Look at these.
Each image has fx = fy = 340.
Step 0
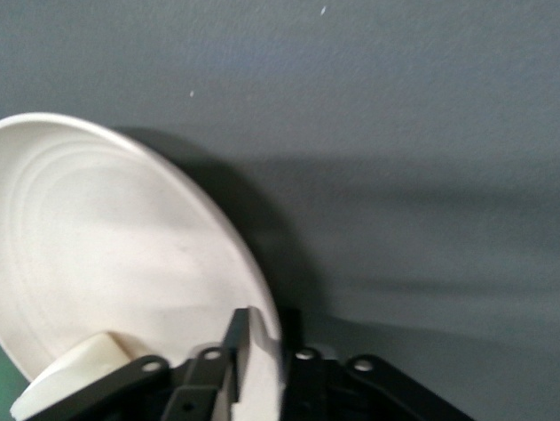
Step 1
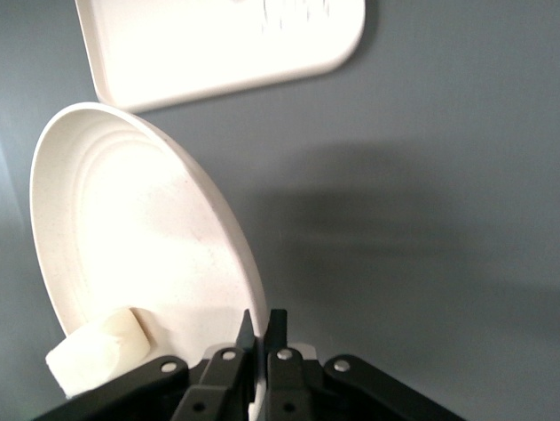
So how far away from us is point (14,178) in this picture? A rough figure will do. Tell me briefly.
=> From the lens, point (14,178) is about 52 cm away.
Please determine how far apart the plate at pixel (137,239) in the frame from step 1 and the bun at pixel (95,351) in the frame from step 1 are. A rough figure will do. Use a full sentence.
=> From the plate at pixel (137,239) in the frame from step 1 to the bun at pixel (95,351) in the frame from step 1 it is 7 cm.
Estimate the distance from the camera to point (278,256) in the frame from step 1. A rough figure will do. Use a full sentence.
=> The z-distance from the camera to point (278,256) in the frame from step 1 is 33 cm.
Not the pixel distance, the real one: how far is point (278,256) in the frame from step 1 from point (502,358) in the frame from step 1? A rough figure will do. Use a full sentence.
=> A string stretched from point (278,256) in the frame from step 1 to point (502,358) in the frame from step 1 would measure 20 cm.
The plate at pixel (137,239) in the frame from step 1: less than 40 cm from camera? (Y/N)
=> Y
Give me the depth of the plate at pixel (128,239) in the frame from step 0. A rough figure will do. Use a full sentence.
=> The camera is separated from the plate at pixel (128,239) in the frame from step 0 by 16 cm.
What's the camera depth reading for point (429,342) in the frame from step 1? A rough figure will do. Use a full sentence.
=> As far as I can tell, point (429,342) in the frame from step 1 is 28 cm from the camera.
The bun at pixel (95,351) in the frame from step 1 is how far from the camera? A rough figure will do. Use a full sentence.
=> The z-distance from the camera to the bun at pixel (95,351) in the frame from step 1 is 20 cm.
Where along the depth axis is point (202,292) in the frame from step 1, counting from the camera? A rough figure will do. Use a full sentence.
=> Point (202,292) in the frame from step 1 appears at a camera distance of 19 cm.
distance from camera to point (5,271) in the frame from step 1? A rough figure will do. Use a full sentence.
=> The distance from the camera to point (5,271) in the frame from step 1 is 62 cm.
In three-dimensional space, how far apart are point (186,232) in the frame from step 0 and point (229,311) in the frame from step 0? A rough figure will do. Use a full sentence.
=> The Euclidean distance from point (186,232) in the frame from step 0 to point (229,311) in the frame from step 0 measures 4 cm.
